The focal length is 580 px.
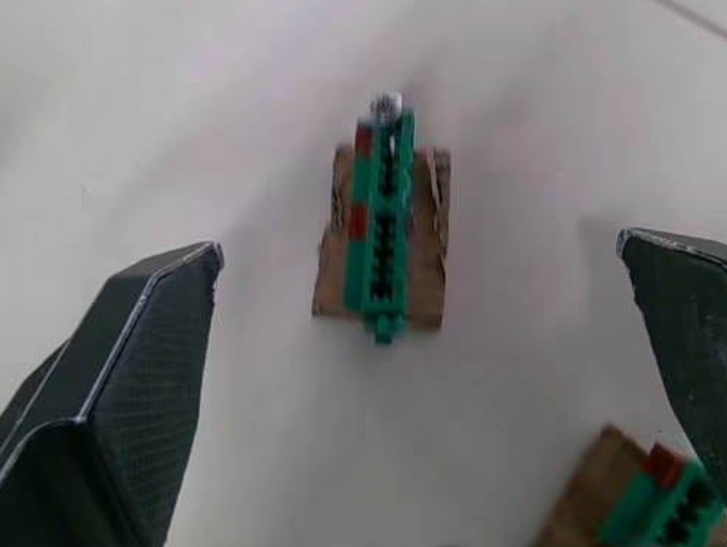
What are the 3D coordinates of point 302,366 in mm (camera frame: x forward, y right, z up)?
(121, -13, -19)

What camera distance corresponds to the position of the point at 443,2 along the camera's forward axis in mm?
148

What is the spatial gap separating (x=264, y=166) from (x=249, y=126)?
0.012m

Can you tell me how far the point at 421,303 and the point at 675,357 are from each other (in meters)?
0.049

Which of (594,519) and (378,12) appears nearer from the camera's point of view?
(594,519)

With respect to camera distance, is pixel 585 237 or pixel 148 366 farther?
pixel 585 237

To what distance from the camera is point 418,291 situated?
0.121m

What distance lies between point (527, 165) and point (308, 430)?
75mm

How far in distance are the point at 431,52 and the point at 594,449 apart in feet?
0.322

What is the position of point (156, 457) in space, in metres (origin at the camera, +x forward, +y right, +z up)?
(0.072, -0.026, -0.023)

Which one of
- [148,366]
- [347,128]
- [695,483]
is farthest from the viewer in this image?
[347,128]

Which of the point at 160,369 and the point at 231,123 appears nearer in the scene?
the point at 160,369

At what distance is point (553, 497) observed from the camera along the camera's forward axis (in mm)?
111

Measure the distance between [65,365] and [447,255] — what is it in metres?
0.081

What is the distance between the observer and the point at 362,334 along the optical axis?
0.123 m

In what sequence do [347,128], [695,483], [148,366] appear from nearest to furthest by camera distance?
[148,366] → [695,483] → [347,128]

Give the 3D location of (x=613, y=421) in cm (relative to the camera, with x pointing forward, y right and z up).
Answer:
(11.3, 4.9, -2.9)

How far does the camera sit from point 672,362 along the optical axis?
0.086m

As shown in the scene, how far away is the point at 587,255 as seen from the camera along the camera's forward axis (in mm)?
123

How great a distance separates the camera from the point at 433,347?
12.0cm

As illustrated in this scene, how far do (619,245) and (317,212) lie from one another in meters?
0.064

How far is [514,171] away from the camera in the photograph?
0.131 metres

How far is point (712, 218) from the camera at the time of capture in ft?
0.411
